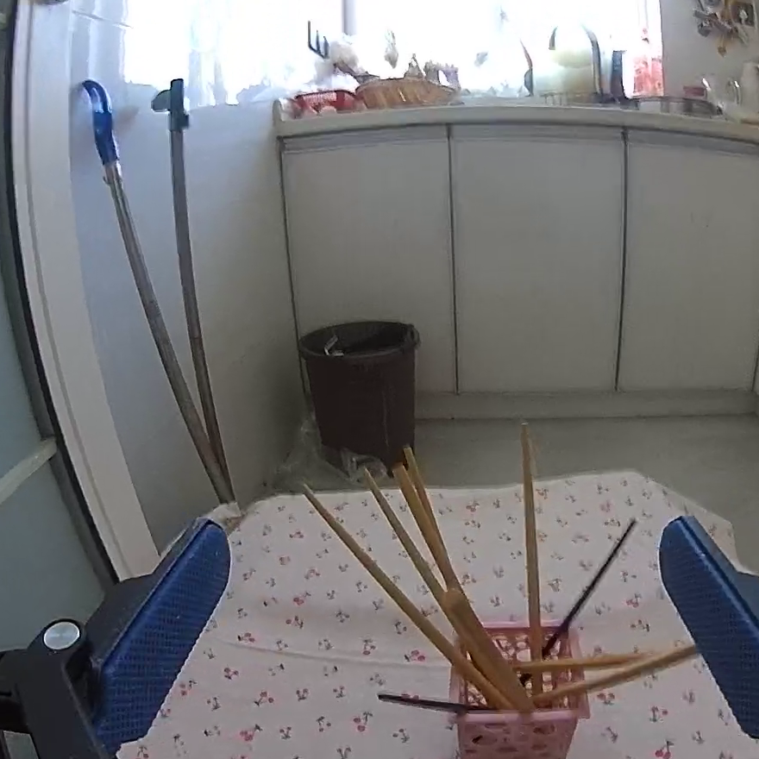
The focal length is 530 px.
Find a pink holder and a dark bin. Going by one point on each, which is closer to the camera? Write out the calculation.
Pink holder: at (498, 744), depth ≈ 25.4 cm
Dark bin: at (359, 366), depth ≈ 100.8 cm
Compare the depths: 25.4 < 100.8
Answer: pink holder
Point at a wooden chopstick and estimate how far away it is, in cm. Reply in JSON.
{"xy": [445, 647], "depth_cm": 27.4}
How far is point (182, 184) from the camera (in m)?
0.583
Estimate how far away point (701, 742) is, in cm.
28.3
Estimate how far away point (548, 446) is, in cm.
124.5
